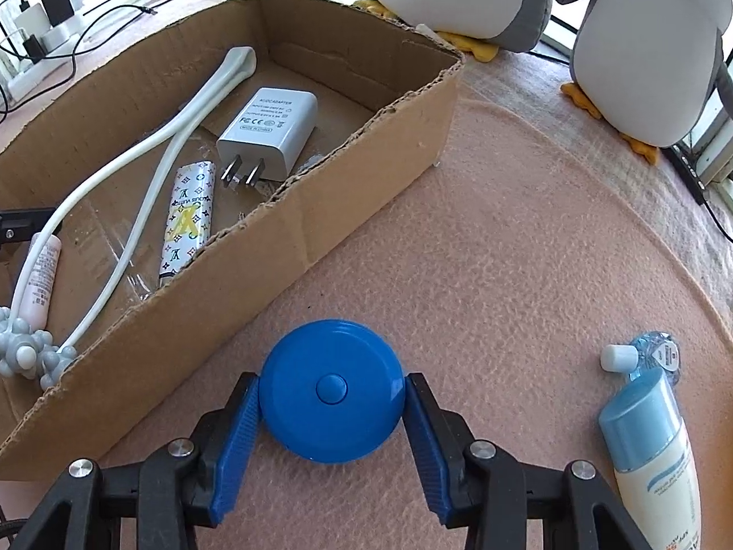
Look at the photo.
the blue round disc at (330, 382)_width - 1.8 inches.
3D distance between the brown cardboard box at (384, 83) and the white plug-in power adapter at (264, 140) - 3.1 inches.
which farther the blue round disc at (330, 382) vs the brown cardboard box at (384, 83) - The brown cardboard box.
